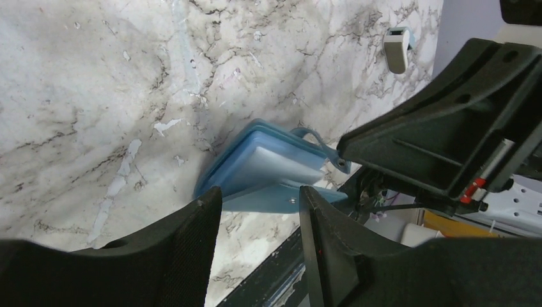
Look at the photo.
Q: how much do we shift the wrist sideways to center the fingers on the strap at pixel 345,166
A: 5.9 centimetres right to line up with the strap at pixel 345,166.
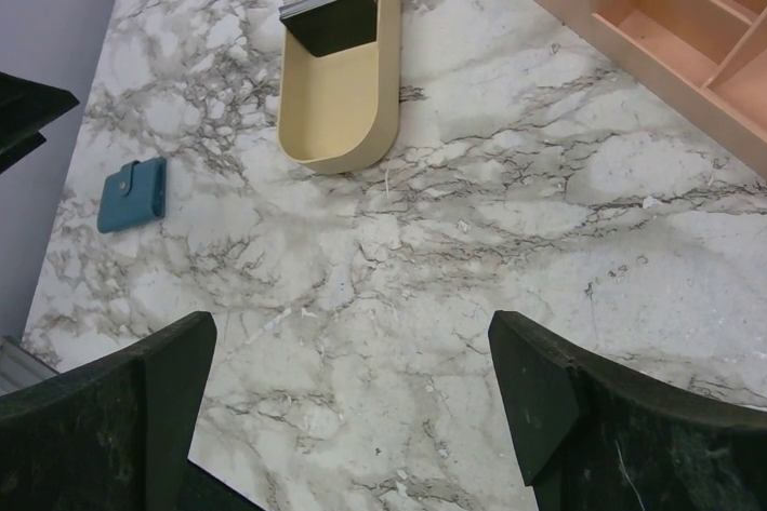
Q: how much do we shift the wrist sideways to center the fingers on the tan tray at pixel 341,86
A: 2.0 centimetres left to line up with the tan tray at pixel 341,86.
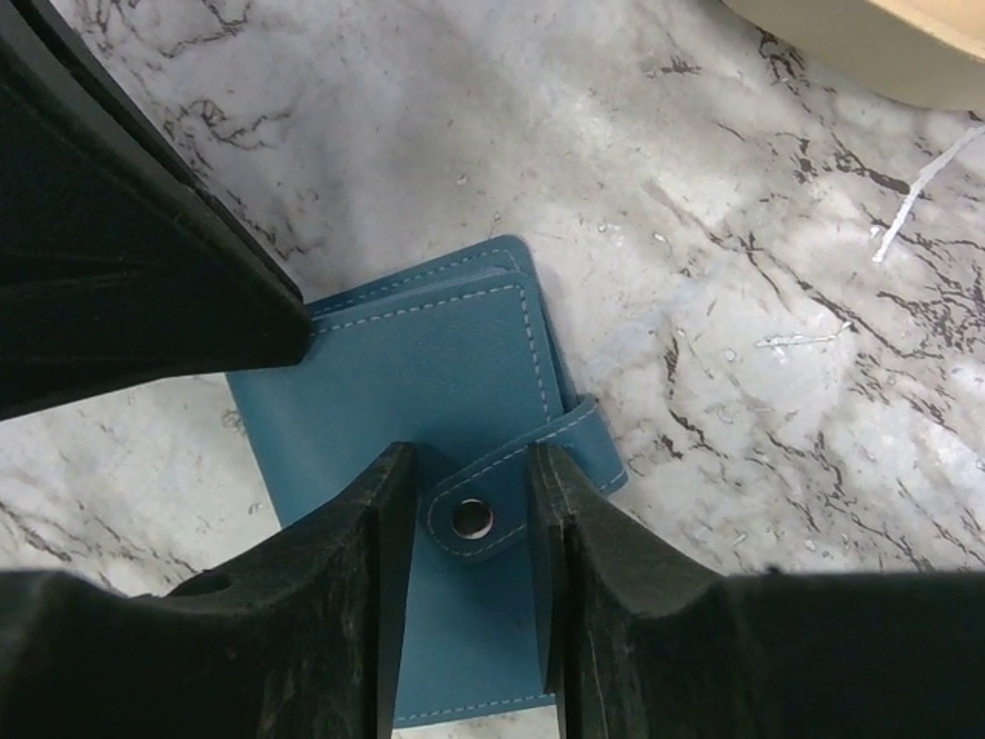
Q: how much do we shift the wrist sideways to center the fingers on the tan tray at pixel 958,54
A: 7.4 centimetres right to line up with the tan tray at pixel 958,54.
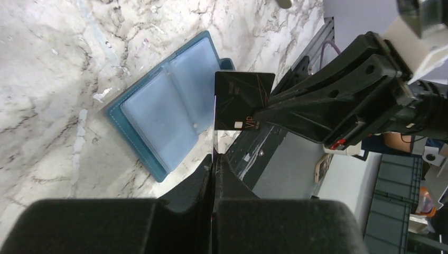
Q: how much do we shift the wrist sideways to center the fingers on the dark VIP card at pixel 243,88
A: 2.4 centimetres right to line up with the dark VIP card at pixel 243,88.
